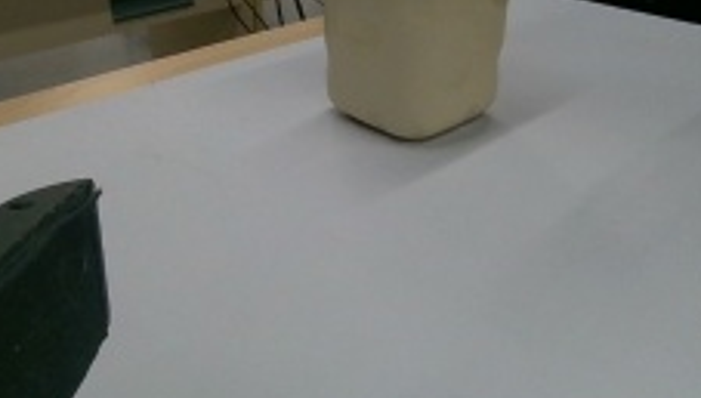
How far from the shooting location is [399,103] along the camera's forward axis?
353mm

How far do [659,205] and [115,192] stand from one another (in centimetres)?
25.8

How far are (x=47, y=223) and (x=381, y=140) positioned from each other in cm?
30.0

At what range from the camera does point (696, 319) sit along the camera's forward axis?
0.807 feet

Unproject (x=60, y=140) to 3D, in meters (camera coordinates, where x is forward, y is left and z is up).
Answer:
(0.372, 0.163, 0.033)

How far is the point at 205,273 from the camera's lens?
269 millimetres

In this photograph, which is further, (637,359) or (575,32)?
(575,32)

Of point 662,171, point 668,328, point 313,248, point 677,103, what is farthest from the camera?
point 677,103

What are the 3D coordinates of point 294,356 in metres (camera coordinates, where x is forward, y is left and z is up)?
(0.231, 0.019, -0.053)

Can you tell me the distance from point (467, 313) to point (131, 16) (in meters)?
1.422

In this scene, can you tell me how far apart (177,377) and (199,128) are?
195 millimetres

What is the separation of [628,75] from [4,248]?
0.455 m

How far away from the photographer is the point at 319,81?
448 mm

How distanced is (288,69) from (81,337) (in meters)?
0.397

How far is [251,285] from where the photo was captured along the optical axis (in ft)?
0.863

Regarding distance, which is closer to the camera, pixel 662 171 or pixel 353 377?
pixel 353 377

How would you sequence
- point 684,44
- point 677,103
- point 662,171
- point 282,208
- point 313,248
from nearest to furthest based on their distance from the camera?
point 313,248
point 282,208
point 662,171
point 677,103
point 684,44

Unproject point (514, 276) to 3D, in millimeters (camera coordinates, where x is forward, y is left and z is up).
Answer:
(268, -65, -30)

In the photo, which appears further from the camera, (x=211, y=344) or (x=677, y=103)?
(x=677, y=103)

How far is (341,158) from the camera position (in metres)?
0.354

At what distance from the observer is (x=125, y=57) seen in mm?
2187

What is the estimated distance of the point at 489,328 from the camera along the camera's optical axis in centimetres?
24.3

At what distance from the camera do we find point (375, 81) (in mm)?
356
